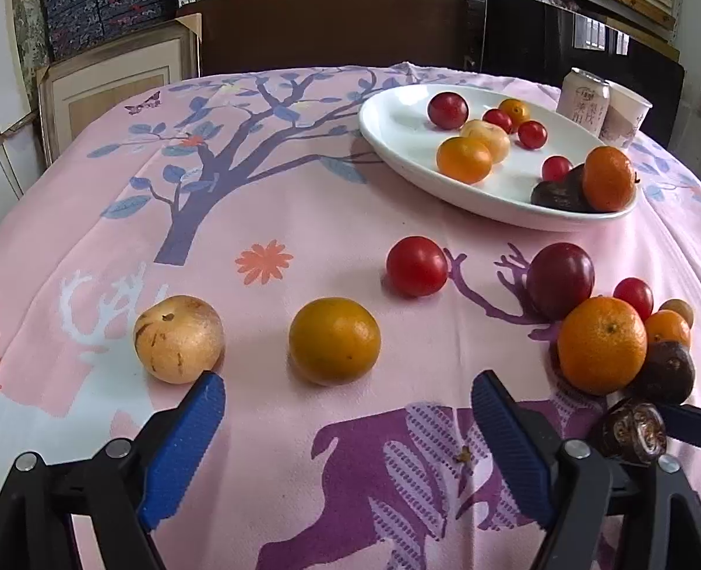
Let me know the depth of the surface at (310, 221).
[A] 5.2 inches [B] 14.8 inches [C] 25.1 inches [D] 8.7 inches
D
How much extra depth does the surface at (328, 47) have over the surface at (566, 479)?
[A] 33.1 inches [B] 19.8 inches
A
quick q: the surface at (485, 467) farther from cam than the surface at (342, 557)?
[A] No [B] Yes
B
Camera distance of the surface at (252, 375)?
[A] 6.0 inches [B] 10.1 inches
A
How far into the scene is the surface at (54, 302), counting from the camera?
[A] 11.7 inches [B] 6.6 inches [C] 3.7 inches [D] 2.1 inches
B
